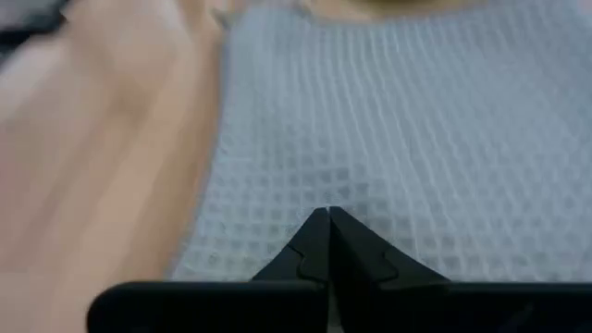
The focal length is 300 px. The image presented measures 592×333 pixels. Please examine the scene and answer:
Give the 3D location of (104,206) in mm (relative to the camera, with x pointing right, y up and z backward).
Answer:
(-90, -18, -139)

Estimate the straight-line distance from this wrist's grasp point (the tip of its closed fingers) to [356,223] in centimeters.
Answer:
2.0

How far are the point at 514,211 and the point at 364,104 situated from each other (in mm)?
81

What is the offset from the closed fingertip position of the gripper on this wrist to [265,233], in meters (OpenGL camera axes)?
(-0.023, -0.008, -0.012)

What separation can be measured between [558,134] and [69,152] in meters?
0.243

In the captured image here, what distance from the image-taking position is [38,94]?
0.648ft

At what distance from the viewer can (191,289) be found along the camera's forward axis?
1.37 inches

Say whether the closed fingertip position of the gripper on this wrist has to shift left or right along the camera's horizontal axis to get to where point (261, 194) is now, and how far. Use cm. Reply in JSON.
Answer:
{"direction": "left", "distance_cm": 2.6}

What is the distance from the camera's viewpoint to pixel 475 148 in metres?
0.133

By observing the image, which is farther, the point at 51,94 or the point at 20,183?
the point at 51,94

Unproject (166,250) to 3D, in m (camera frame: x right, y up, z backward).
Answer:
(-0.054, -0.034, -0.123)

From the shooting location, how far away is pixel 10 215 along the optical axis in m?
0.142

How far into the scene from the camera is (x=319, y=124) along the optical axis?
15.0cm

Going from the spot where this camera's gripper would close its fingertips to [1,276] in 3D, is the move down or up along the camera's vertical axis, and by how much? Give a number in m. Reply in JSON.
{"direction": "down", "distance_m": 0.026}

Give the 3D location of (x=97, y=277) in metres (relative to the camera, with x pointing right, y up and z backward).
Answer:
(-0.080, -0.044, -0.119)

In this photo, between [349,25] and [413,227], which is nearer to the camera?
[413,227]

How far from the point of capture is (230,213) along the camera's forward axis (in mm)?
129

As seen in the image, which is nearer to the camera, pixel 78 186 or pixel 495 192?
pixel 495 192

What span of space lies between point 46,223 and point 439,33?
236mm

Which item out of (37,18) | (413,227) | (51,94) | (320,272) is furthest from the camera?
(37,18)

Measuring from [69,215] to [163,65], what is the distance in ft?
0.371

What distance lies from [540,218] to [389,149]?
62 millimetres

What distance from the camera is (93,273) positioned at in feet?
0.394

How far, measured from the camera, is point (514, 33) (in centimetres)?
17.3

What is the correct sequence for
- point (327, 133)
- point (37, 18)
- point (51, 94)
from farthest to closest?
point (37, 18)
point (51, 94)
point (327, 133)

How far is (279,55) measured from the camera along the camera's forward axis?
187mm

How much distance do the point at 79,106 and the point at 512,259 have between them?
0.238 m
